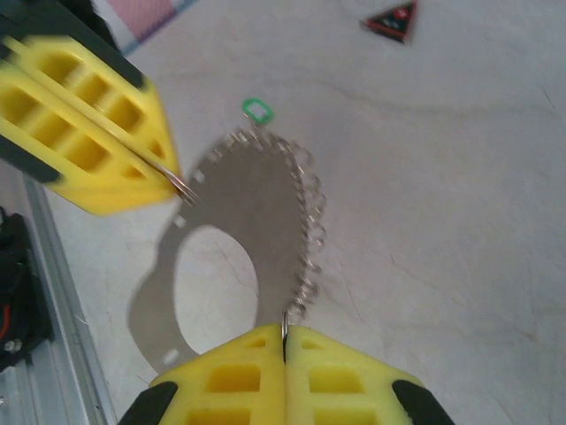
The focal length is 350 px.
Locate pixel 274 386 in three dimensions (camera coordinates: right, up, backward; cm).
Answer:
(-0.1, -3.1, -6.3)

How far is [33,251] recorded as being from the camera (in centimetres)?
41.5

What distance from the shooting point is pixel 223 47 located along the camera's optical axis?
480 mm

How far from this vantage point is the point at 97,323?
1.101 feet

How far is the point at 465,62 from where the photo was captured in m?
0.332

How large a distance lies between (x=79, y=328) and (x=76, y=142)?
296mm

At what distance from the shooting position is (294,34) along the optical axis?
0.440 metres

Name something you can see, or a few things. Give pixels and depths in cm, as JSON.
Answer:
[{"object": "green tag", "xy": [256, 107], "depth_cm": 39.8}]

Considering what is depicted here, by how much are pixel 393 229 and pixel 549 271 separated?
0.345ft

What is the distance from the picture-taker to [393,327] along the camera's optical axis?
0.248m

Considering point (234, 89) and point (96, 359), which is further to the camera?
point (234, 89)

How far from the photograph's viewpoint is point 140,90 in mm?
122

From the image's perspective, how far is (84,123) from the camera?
11.4cm

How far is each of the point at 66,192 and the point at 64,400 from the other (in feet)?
0.959

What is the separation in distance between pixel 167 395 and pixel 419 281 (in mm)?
233

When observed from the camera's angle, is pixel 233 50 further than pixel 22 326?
Yes

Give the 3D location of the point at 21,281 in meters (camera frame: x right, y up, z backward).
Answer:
(-0.283, -0.074, -0.378)

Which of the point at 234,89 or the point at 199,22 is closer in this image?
the point at 234,89
